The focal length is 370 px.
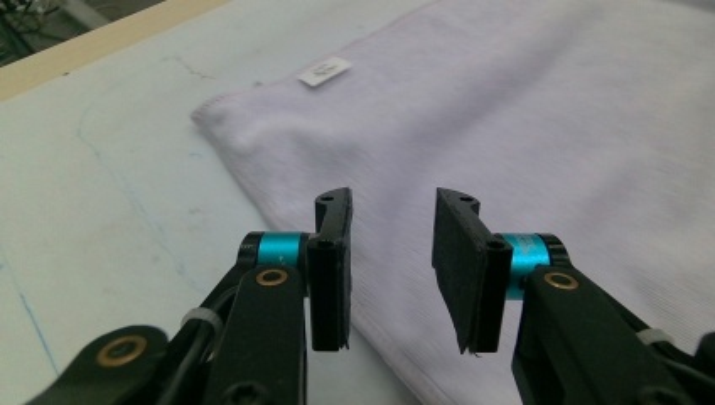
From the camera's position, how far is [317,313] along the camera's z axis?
0.078 meters

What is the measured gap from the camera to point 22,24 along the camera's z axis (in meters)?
1.372

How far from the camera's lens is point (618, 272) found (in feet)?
0.496

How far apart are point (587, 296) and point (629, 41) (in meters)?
0.244

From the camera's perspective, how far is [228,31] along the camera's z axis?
9.83 inches

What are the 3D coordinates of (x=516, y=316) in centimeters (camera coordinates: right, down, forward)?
(5.8, 4.1, 13.2)

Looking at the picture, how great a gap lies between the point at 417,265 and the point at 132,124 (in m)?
0.173

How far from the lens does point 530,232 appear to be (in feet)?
0.531

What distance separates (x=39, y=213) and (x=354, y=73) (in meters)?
0.178

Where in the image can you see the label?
[326,70]

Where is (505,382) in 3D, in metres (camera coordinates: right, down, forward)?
(0.053, 0.064, 0.130)

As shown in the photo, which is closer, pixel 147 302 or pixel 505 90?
pixel 147 302

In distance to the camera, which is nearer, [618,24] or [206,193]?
[206,193]

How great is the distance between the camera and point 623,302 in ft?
0.474

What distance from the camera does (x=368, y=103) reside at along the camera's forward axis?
207 millimetres

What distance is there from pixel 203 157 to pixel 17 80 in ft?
0.548

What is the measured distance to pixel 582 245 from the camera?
6.22 inches
